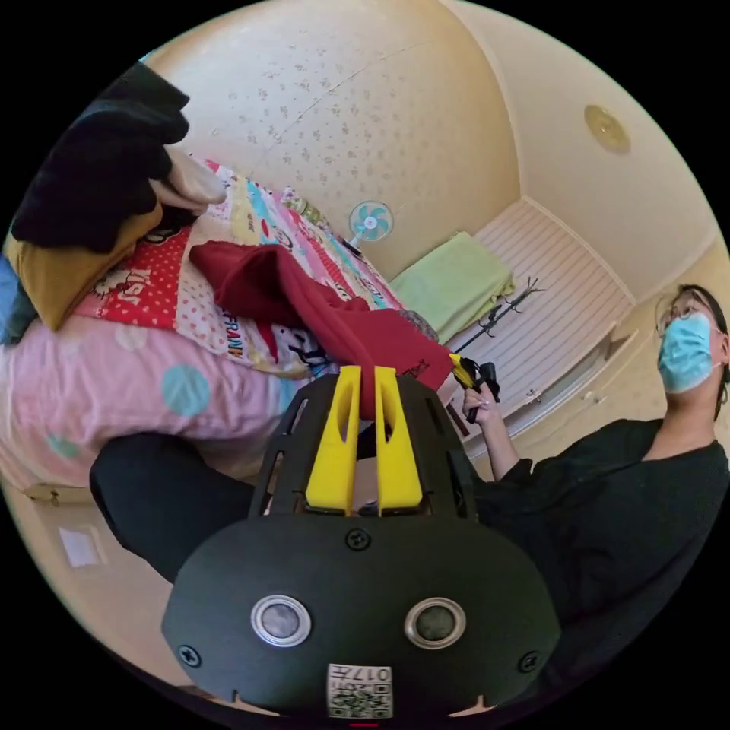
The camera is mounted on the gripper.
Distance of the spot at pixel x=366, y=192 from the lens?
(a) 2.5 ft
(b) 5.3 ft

(b) 5.3 ft

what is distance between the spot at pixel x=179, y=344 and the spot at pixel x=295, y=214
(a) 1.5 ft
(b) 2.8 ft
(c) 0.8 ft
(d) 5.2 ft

(d) 5.2 ft

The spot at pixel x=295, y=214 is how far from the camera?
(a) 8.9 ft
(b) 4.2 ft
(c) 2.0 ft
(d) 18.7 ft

(b) 4.2 ft

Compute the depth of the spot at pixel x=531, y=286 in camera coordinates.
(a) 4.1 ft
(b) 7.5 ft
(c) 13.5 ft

(b) 7.5 ft

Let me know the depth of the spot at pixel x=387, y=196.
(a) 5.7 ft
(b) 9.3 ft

(a) 5.7 ft

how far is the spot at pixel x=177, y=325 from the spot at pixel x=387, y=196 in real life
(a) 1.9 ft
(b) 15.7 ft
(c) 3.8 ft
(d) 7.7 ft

(d) 7.7 ft

